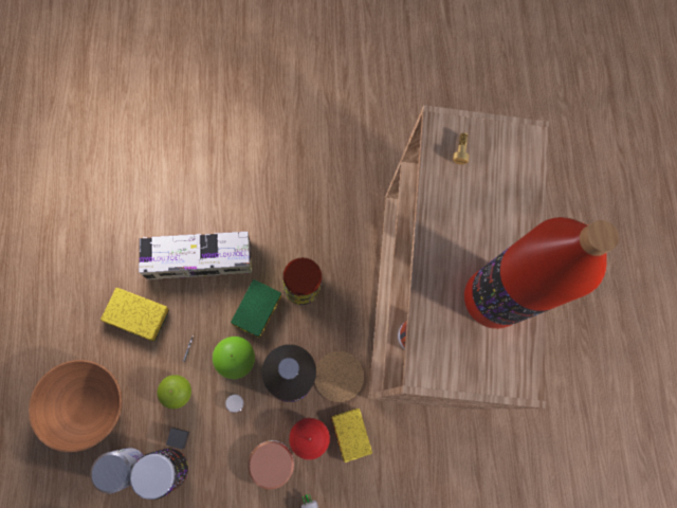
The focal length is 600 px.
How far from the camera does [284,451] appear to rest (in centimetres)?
111.7

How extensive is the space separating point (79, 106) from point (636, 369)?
1.306 metres

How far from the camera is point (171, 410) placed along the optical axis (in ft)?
3.790

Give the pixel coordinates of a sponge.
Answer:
[134, 314]

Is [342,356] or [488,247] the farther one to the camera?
[342,356]

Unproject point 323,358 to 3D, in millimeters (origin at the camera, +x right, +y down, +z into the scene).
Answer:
(-30, 208, 1196)

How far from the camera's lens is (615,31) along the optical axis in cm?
145.0

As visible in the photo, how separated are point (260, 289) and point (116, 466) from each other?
405 mm

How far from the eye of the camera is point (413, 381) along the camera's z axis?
811 millimetres

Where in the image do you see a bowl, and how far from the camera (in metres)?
(75, 405), 1.141 metres

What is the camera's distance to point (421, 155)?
89.8 centimetres

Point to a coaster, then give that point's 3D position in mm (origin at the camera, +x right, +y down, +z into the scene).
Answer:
(339,376), at (1, 243, 1190)

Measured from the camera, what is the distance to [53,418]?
112.1 cm

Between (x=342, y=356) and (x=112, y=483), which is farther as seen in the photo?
(x=342, y=356)

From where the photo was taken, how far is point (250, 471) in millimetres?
1105

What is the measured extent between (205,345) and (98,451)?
0.894 ft

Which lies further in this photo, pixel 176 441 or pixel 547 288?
pixel 176 441

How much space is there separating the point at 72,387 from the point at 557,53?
129.4 cm

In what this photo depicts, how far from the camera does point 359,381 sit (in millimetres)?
1190

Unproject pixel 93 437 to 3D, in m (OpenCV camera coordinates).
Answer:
(-0.453, 0.339, 1.111)

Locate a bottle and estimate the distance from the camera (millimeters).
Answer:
[541,271], 607 millimeters
